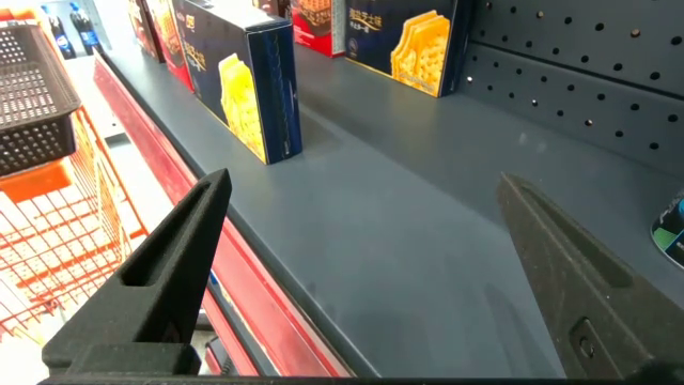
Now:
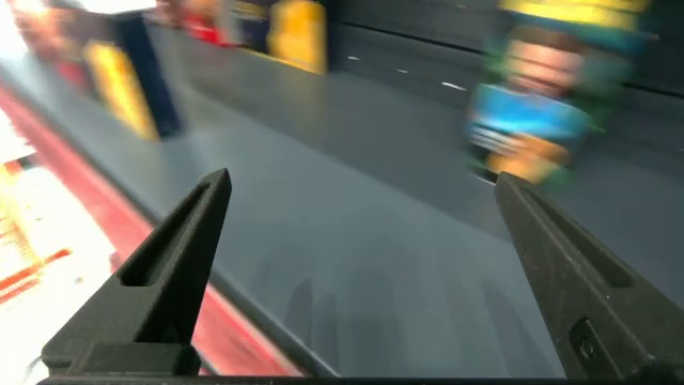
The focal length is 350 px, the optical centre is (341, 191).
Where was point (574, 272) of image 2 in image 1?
on the gripper
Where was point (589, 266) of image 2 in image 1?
on the gripper
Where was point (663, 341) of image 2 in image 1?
on the gripper
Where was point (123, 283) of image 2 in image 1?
on the gripper
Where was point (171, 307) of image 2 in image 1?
on the gripper
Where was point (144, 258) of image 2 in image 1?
on the gripper
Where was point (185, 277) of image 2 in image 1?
on the gripper
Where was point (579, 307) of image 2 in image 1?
on the gripper
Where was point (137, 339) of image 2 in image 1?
on the gripper
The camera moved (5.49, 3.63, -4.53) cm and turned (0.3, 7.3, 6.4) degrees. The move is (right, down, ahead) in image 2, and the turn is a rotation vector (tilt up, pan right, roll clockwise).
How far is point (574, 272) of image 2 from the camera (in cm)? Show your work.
Same point in image 1: it moves with the camera, so can't triangulate
Depth ≈ 8.0 cm
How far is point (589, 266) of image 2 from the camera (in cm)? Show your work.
Same point in image 1: it moves with the camera, so can't triangulate
Depth ≈ 8.0 cm
